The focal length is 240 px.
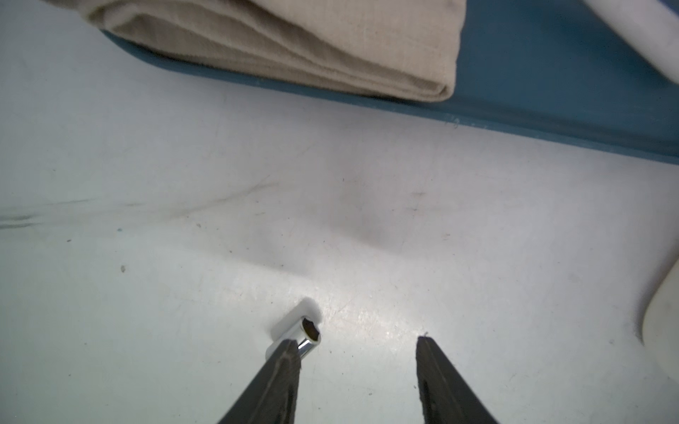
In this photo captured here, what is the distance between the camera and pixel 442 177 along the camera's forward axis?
0.390 feet

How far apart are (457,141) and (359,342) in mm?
113

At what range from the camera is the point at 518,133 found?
11.0 centimetres

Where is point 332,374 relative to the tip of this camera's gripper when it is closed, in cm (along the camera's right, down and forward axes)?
(-0.9, 3.8, 4.2)

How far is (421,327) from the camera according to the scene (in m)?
0.137

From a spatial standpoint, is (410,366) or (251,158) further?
(410,366)

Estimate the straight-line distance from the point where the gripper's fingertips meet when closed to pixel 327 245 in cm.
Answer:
4.4

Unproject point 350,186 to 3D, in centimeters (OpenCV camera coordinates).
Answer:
(0.1, -1.1, 11.5)

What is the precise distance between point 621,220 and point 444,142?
0.117m

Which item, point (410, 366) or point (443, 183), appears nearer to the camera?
point (443, 183)

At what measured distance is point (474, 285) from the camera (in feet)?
0.443

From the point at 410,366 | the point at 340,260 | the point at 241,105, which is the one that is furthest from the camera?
the point at 410,366

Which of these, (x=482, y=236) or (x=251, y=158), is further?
(x=482, y=236)

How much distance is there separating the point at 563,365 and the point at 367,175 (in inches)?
7.02

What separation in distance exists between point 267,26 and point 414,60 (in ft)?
0.163

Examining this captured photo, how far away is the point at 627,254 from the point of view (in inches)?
5.56

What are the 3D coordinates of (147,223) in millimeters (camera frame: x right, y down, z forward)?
(-91, 5, 108)

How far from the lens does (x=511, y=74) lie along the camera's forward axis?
110mm

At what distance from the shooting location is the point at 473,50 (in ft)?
0.348

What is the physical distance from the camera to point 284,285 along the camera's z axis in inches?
4.81

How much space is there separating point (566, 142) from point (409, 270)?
9.6 cm

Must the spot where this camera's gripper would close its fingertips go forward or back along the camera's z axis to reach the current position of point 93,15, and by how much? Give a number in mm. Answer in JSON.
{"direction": "back", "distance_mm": 24}

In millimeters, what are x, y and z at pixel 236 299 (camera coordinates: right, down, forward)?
(-57, 42, 121)

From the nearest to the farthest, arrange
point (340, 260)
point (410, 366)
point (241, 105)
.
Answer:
point (241, 105), point (340, 260), point (410, 366)

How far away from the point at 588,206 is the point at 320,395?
0.182m

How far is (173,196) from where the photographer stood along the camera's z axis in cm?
10.7

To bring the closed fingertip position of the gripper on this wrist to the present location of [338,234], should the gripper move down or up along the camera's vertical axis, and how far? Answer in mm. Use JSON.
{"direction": "up", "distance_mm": 40}
